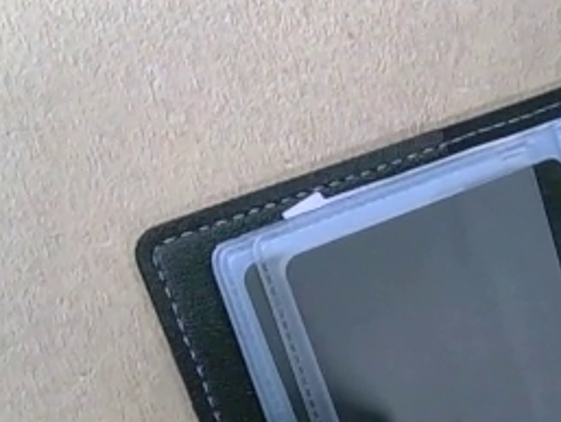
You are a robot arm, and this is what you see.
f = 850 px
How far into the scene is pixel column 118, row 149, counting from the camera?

It's roughly 15.0 cm from the lens.

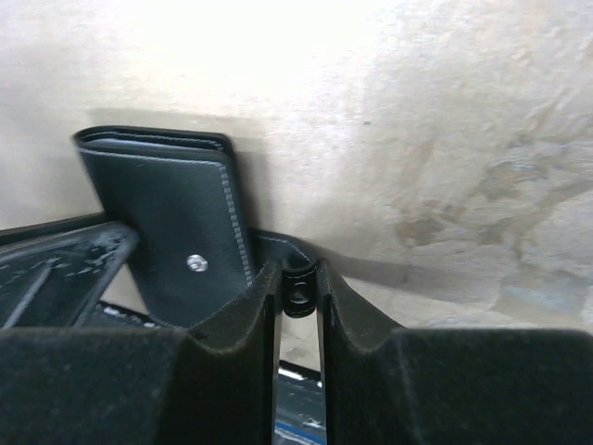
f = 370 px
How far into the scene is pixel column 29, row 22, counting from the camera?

It's roughly 14.3 cm from the lens.

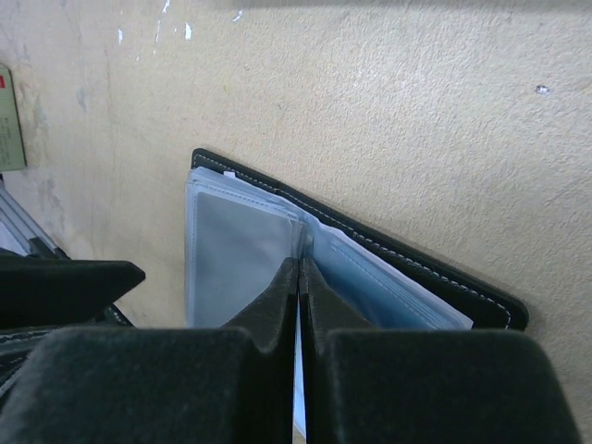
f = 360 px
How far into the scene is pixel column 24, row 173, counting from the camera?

It's roughly 43.9 cm from the lens.

